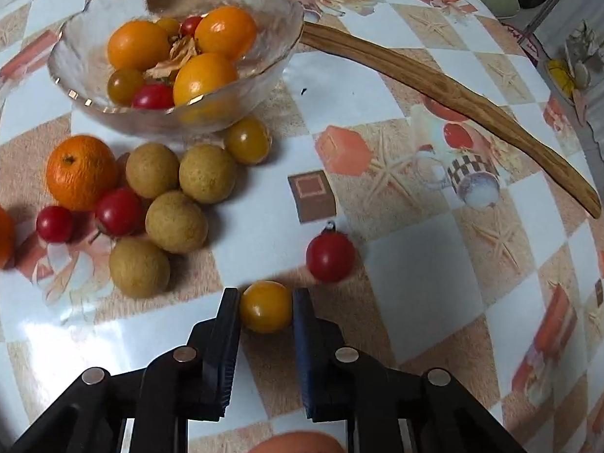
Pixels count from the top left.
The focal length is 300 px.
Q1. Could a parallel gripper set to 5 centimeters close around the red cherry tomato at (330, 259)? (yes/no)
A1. Yes

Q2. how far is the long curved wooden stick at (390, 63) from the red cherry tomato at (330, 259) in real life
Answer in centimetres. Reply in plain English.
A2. Straight-line distance, the red cherry tomato at (330, 259) to the long curved wooden stick at (390, 63): 14.2 centimeters.

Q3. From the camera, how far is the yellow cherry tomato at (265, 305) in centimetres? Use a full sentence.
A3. In this image, the depth of the yellow cherry tomato at (265, 305) is roughly 11.0 centimeters.

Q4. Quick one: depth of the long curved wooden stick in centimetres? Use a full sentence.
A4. The z-distance from the camera to the long curved wooden stick is 17.0 centimeters.

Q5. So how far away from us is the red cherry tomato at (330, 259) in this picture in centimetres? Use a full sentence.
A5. Looking through the camera, the red cherry tomato at (330, 259) is about 12.0 centimeters away.

